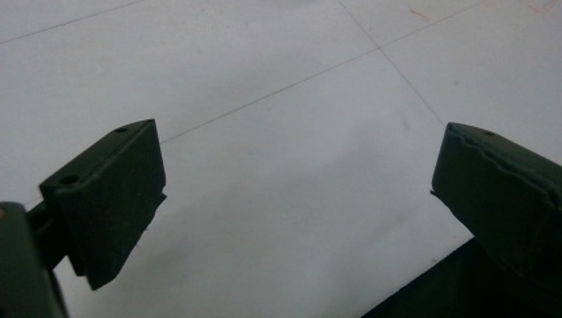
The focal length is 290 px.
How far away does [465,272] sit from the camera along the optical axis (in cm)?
12.1

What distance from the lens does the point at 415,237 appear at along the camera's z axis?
12.7cm

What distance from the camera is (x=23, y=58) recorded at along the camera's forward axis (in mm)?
147

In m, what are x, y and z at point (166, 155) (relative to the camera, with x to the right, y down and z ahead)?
(-0.053, -0.002, 0.133)

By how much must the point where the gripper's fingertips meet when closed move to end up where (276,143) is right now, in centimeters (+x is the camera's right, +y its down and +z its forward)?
(-0.7, -0.3, 3.2)

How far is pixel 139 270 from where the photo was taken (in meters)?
0.114

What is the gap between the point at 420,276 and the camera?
12.0 centimetres

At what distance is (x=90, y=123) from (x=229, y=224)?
8.3 cm

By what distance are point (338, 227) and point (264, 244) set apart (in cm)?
3.3

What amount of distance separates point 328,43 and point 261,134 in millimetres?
71

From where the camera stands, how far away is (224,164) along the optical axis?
5.25 inches

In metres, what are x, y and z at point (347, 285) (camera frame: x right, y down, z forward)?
(0.027, 0.052, 0.117)

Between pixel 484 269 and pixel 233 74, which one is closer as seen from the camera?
pixel 484 269

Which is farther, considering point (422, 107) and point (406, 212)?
point (422, 107)

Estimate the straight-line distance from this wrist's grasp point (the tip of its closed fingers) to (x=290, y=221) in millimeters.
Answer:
37

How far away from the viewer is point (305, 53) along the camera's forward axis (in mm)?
162

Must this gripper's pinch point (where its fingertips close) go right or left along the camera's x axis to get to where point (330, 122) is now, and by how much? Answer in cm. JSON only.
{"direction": "right", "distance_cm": 2.0}

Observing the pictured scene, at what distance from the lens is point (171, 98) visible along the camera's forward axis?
0.475 feet

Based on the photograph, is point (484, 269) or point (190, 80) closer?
point (484, 269)

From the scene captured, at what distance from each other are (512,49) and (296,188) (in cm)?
16.3

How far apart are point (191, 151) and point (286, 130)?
0.047 m

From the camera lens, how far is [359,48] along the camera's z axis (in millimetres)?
166

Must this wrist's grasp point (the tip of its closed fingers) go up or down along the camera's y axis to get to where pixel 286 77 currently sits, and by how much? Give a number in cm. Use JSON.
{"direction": "up", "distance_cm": 3.9}

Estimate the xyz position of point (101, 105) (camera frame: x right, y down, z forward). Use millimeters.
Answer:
(-89, -27, 141)
